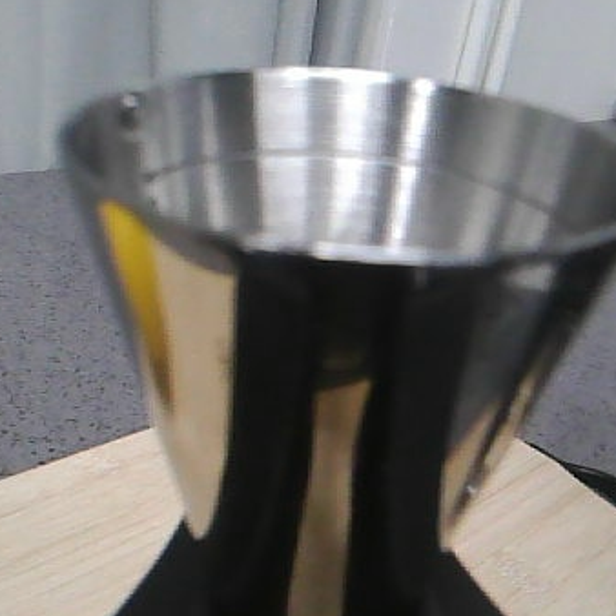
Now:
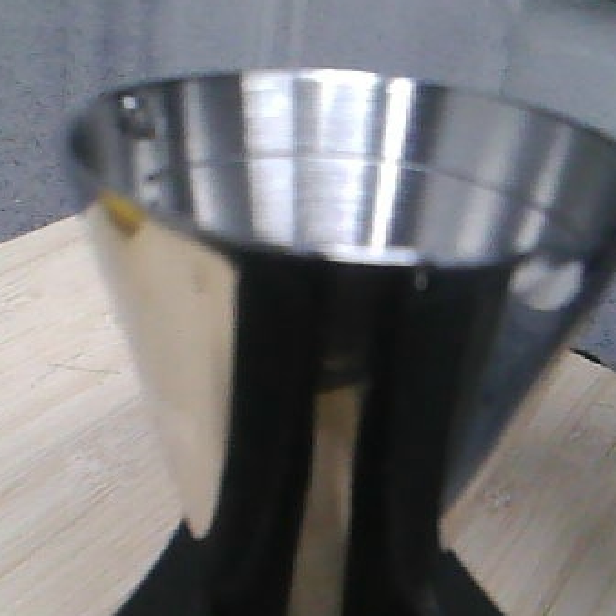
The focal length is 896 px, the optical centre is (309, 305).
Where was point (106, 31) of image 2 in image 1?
hidden
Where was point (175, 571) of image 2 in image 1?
on the gripper
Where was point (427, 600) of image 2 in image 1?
on the gripper
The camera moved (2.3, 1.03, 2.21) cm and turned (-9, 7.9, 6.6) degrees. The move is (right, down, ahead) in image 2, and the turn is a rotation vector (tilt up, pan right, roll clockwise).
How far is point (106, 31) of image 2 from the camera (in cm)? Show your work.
In image 1: hidden, so can't triangulate
Depth ≈ 60.1 cm
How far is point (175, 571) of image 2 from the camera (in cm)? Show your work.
In image 1: it moves with the camera, so can't triangulate
Depth ≈ 8.5 cm
